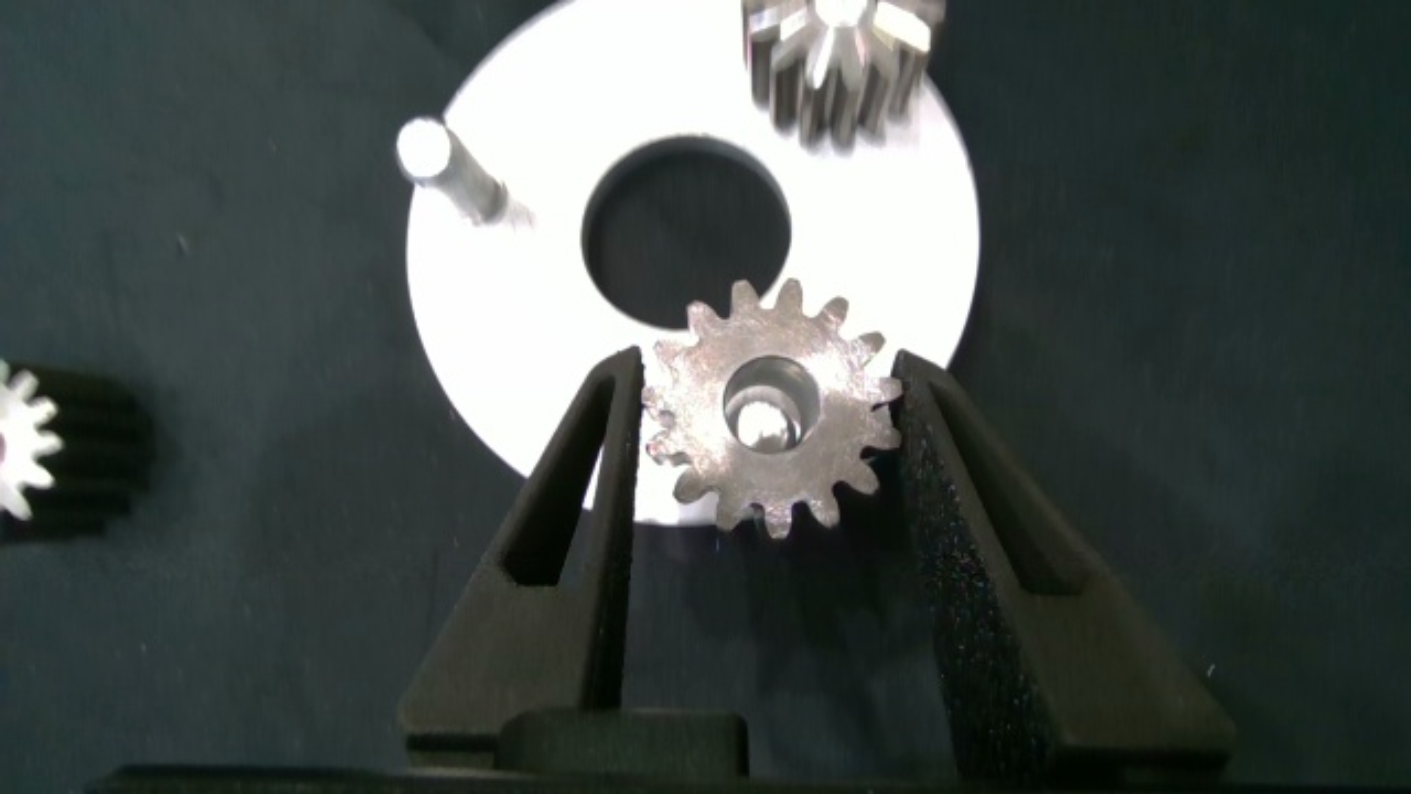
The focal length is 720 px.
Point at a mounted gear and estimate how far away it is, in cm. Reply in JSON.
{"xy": [838, 65], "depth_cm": 14.8}
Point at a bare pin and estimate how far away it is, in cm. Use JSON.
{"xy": [431, 162], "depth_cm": 15.1}
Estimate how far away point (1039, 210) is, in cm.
17.7
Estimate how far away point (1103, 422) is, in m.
0.169
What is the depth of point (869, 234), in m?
0.170
